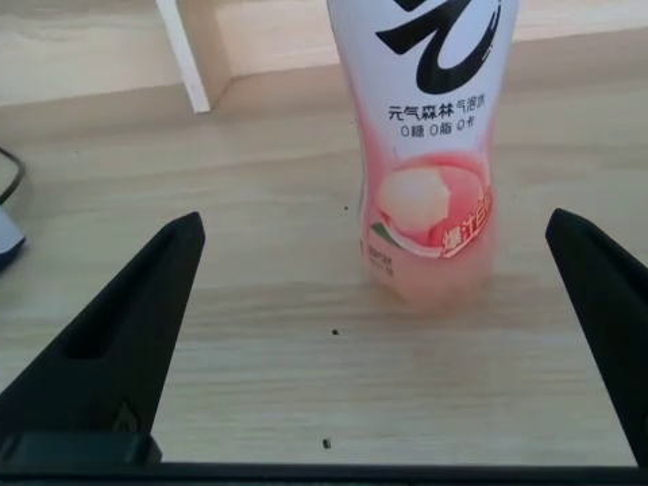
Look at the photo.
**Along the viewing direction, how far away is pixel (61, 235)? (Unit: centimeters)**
32.3 centimeters.

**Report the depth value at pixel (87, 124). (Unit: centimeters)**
49.0 centimeters.

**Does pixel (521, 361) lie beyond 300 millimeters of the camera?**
No.

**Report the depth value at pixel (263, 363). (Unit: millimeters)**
208 millimeters.

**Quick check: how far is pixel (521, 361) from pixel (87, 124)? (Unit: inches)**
19.4 inches.

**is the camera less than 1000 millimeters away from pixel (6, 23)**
Yes.

